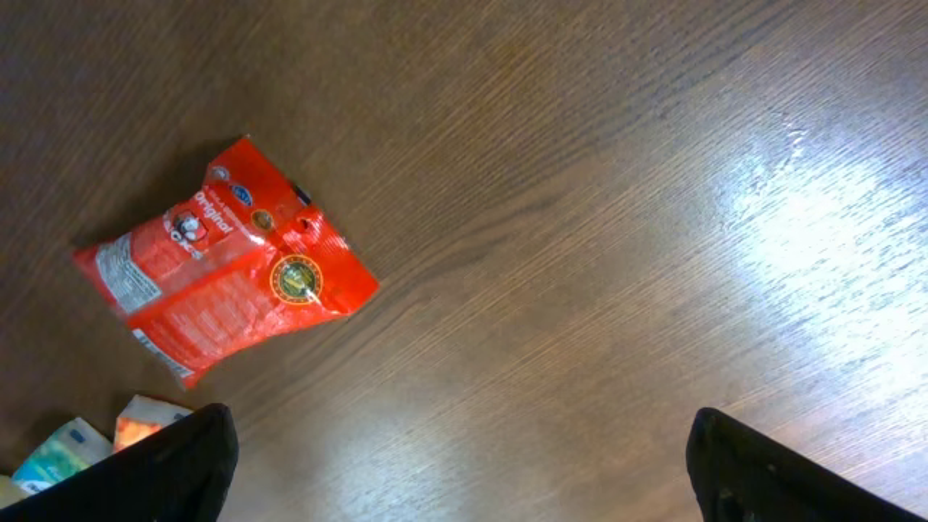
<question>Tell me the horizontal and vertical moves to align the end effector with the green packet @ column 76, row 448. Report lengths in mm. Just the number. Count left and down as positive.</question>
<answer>(+288, +202)</answer>
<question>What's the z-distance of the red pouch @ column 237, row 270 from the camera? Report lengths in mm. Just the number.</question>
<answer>254</answer>
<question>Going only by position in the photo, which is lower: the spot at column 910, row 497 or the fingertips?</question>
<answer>The spot at column 910, row 497</answer>
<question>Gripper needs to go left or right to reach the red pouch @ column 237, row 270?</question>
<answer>left</answer>
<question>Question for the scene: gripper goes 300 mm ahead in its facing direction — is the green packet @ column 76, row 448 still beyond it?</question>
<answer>Nope</answer>
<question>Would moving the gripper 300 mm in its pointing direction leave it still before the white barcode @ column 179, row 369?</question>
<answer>Nope</answer>
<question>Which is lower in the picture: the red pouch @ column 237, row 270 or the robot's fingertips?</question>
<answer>The robot's fingertips</answer>
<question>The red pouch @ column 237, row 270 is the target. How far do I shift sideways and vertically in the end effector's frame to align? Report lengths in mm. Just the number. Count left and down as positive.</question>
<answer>(+122, +40)</answer>
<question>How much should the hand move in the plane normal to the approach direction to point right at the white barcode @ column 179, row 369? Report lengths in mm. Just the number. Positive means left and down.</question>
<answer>(+177, +113)</answer>
